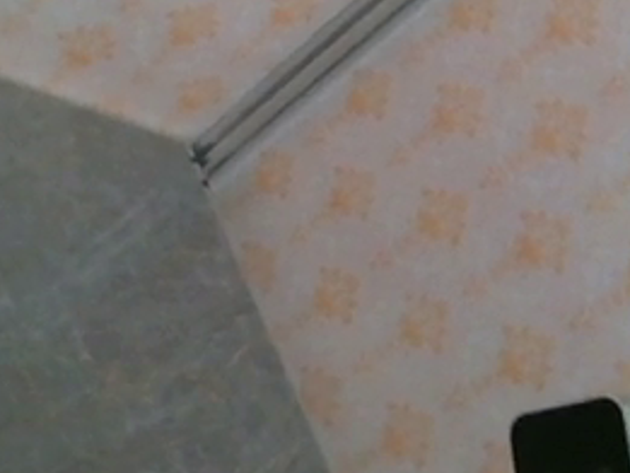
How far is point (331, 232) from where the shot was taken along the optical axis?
2.909ft

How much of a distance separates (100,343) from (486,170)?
1.188ft

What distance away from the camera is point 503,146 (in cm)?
80.2

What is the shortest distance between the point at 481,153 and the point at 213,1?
0.863 feet

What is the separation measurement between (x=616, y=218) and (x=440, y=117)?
184 mm

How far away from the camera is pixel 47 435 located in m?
0.542

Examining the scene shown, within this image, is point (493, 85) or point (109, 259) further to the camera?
point (493, 85)

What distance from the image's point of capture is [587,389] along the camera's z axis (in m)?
0.733

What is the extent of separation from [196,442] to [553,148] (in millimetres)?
371

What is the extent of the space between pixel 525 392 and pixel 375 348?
0.467 ft

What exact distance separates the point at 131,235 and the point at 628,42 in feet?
1.388

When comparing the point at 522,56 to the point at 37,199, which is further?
the point at 522,56

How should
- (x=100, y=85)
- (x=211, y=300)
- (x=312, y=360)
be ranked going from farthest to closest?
(x=312, y=360) > (x=100, y=85) > (x=211, y=300)

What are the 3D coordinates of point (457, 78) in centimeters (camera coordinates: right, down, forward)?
(12.6, -14.0, 83.8)

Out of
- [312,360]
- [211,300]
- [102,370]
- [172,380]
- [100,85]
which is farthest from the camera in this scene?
[312,360]

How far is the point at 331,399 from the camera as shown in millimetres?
858

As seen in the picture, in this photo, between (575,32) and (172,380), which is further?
(575,32)

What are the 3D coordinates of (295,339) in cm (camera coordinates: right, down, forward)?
(-1.8, 9.5, 89.2)

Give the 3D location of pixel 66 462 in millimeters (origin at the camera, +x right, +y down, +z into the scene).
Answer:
(-141, 128, 543)

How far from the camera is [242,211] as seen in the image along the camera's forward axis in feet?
3.117

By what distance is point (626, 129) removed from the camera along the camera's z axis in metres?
0.746

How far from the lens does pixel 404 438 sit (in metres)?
0.811

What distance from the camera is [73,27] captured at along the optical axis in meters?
0.756
